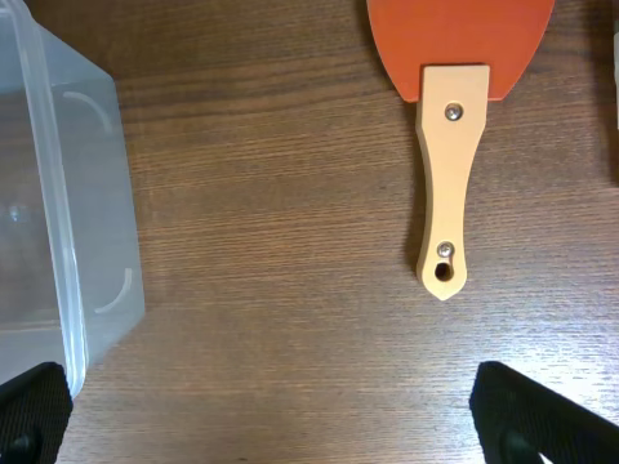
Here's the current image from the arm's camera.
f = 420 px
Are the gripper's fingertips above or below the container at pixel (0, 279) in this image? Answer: below
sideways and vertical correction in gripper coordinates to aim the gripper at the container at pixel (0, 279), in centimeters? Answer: left by 18.8, down by 8.2
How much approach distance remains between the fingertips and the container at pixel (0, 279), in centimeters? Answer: 18.1
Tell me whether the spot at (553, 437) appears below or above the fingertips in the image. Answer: below
